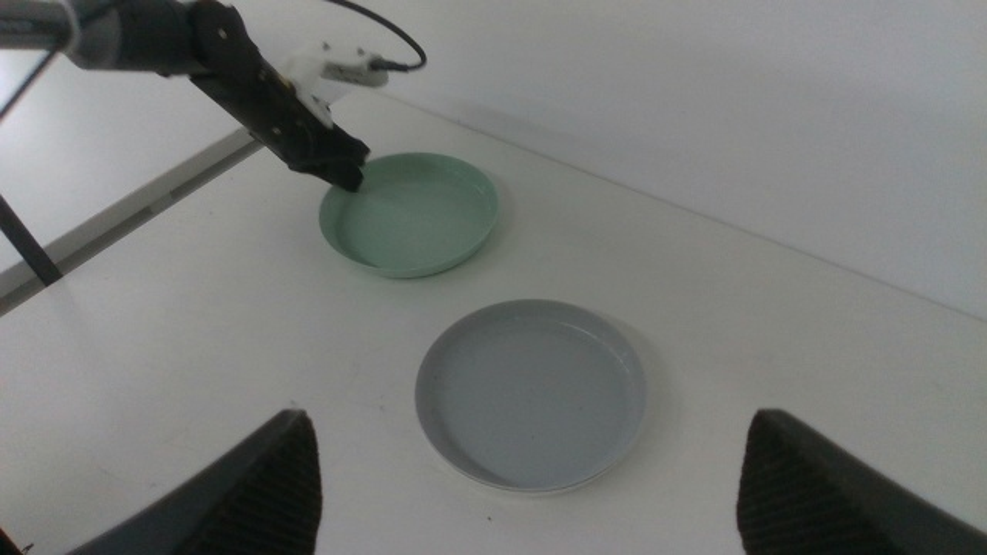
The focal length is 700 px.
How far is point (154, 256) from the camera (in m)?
0.72
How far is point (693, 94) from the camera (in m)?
0.64
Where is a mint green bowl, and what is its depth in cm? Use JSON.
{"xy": [409, 225], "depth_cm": 72.4}
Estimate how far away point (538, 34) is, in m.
0.71
